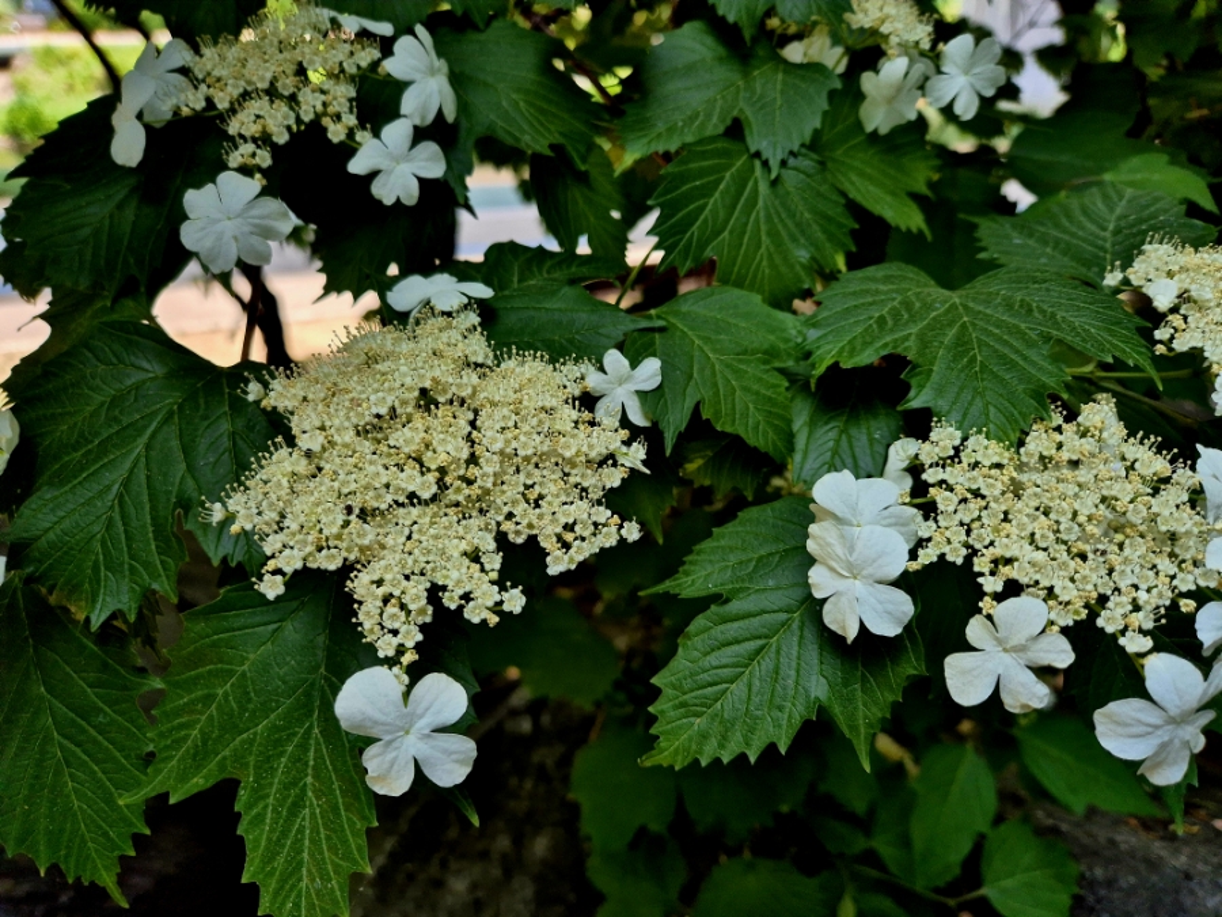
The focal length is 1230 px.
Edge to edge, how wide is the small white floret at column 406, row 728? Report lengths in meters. 0.027
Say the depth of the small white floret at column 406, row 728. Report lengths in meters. 0.214
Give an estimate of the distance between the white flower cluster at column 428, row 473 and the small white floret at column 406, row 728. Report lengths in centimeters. 4.5
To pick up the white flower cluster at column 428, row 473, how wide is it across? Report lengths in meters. 0.079
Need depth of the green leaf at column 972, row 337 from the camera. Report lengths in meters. 0.238
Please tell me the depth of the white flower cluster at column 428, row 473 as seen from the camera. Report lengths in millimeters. 221
